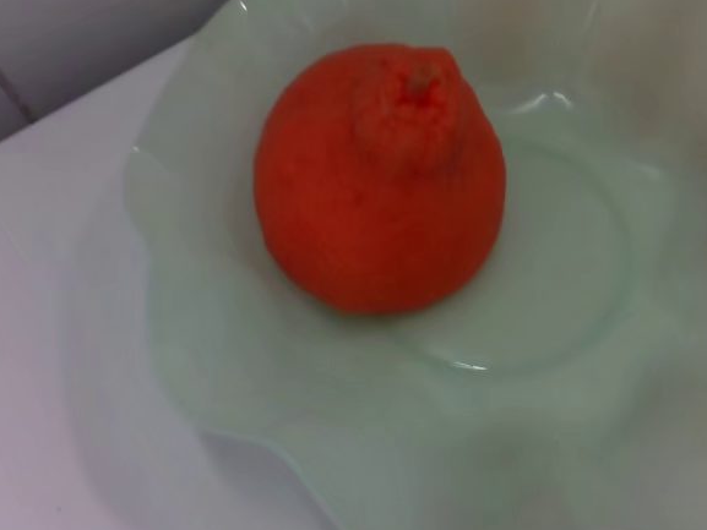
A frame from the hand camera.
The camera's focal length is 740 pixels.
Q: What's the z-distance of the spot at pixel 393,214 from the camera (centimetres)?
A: 20.7 centimetres.
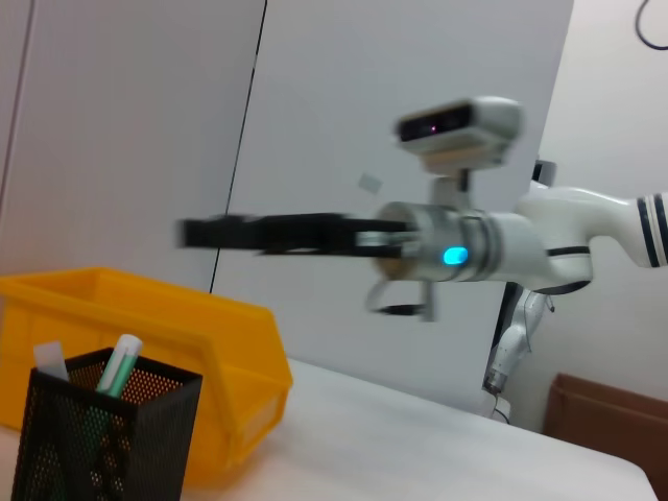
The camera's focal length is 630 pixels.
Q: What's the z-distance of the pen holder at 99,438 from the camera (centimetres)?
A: 34.3 centimetres.
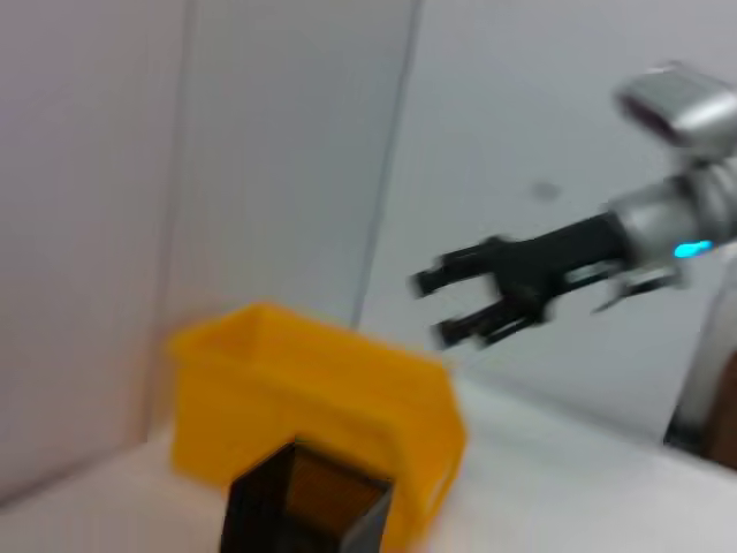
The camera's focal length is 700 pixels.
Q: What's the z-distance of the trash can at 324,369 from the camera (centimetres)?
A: 62.5 centimetres.
